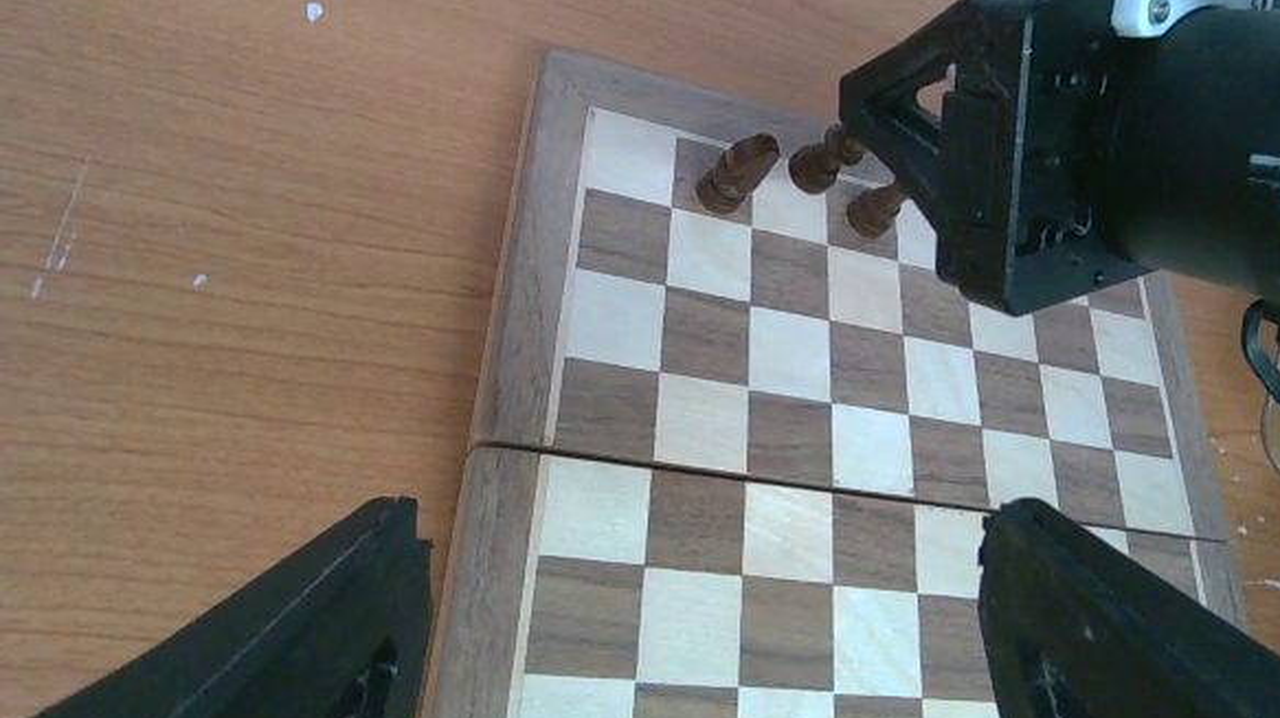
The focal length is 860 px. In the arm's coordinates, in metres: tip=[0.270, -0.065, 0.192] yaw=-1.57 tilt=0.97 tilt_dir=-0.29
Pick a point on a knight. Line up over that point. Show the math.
Knight: pixel (738, 170)
Spot straight below the gripper: (486, 629)
Error right in the picture ≈ 0.064 m
Error up in the picture ≈ 0.139 m
Picture right, in the arm's axes = (cos(yaw), sin(yaw)) = (cos(-1.57), sin(-1.57)) = (0.001, -1.000)
Picture up, in the arm's axes = (-sin(yaw), cos(yaw)) = (1.000, 0.001)
Move = error right × picture right + error up × picture up = 0.064 × (0.001, -1.000) + 0.139 × (1.000, 0.001) = (0.139, -0.064) m
New position = tip + move = (0.270, -0.065) + (0.139, -0.064) = (0.409, -0.129) m
Distance to move = √(0.139² + (-0.064)²) = 0.153 m
Lined up before moving (within 0.02 m)? 0.153 ≥ 0.02, so no
